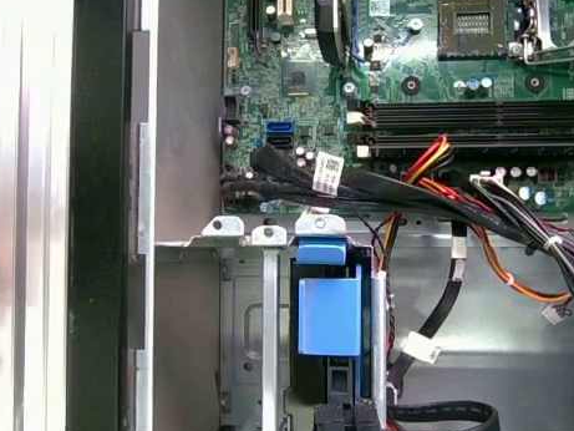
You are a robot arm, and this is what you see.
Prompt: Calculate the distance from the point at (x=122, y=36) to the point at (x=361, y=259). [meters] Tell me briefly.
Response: The distance is about 0.111 meters.

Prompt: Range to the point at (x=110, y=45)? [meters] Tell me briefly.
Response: I'd say 0.168 meters.

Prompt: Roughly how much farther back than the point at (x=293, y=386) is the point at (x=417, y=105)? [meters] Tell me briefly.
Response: Roughly 0.127 meters.

